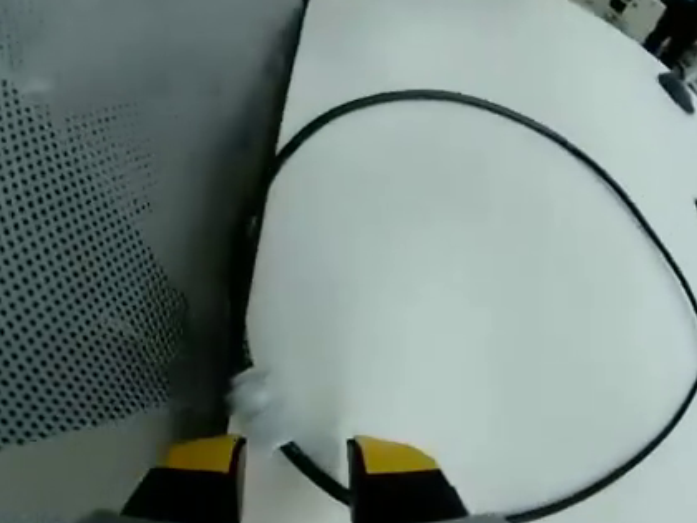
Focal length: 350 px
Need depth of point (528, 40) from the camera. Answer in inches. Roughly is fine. 10 inches
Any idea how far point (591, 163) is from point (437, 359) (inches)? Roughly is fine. 8 inches
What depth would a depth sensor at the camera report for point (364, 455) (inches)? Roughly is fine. 3 inches
